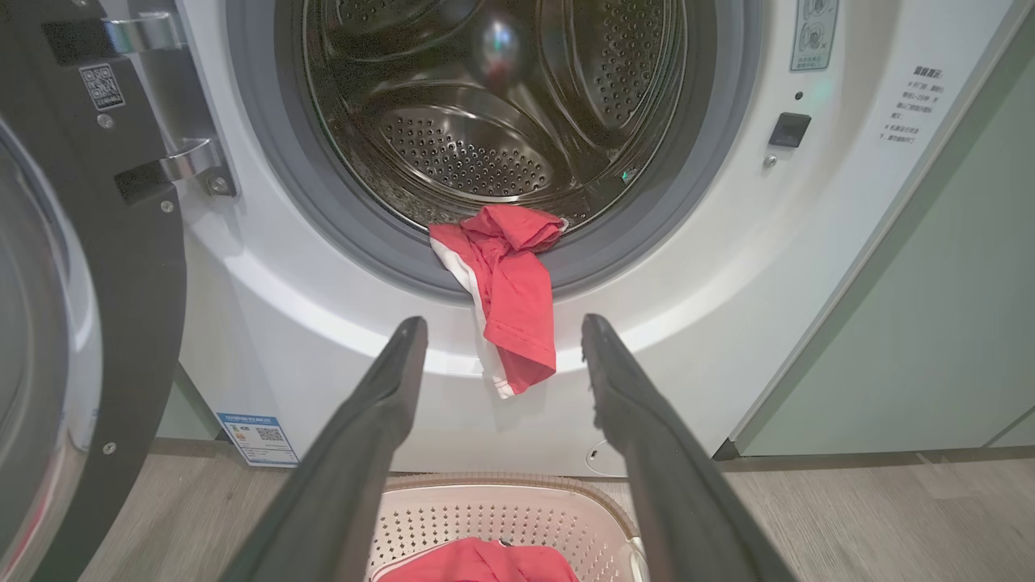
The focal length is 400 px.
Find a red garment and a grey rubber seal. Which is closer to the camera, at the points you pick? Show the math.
Red garment: pixel (487, 247), depth ≈ 37.7 cm
Grey rubber seal: pixel (353, 221), depth ≈ 31.7 cm
Depths: 31.7 < 37.7
Closer to the camera: grey rubber seal
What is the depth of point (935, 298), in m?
0.357
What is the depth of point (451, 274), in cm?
35.3
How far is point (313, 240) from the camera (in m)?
0.323
